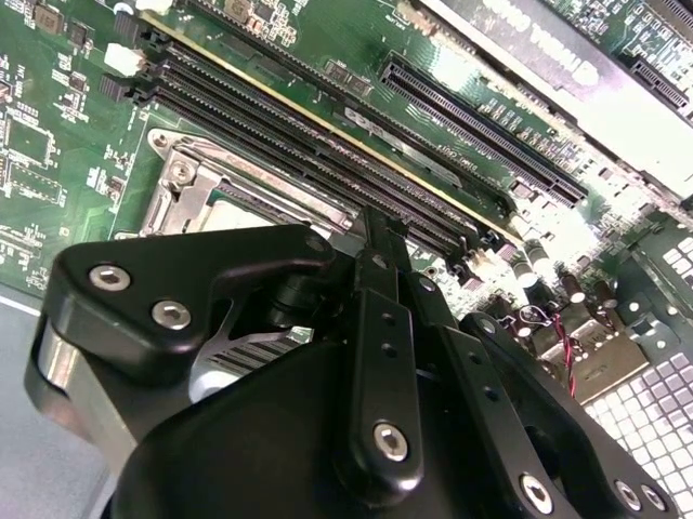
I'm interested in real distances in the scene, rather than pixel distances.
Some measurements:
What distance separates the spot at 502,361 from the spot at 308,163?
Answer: About 10.1 centimetres.
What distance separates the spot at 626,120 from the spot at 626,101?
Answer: About 0.4 centimetres.
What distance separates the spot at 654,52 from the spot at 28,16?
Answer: About 20.5 centimetres.
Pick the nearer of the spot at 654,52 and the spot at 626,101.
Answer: The spot at 626,101.
